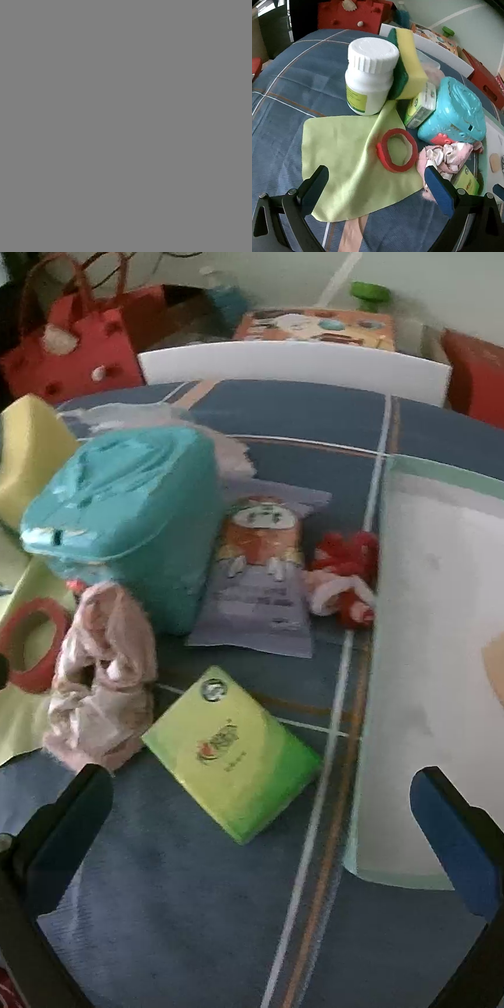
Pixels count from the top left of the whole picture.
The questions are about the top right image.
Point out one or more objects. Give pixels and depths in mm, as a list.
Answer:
- pink scrunchie (446, 157): 130 mm
- green cloth (345, 155): 144 mm

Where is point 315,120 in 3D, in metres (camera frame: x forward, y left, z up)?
(0.155, 0.091, 0.010)

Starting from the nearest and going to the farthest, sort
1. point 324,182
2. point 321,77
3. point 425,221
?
point 324,182
point 425,221
point 321,77

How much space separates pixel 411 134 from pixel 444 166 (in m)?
0.069

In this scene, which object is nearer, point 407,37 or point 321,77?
point 407,37

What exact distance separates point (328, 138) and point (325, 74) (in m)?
0.125

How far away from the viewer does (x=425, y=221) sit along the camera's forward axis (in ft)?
0.387

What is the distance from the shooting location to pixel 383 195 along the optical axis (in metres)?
0.129

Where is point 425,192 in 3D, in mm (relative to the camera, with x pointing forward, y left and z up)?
(137, -66, -92)

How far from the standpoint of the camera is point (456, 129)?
113mm

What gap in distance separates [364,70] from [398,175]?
13.0cm

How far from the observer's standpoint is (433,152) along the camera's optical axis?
141 mm

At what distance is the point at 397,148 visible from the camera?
16.2 centimetres

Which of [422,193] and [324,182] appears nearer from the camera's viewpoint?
[324,182]

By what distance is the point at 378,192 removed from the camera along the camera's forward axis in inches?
5.13

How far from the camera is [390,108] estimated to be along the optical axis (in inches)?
6.70

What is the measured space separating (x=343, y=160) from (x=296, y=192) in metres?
0.083

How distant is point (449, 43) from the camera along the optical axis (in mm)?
386
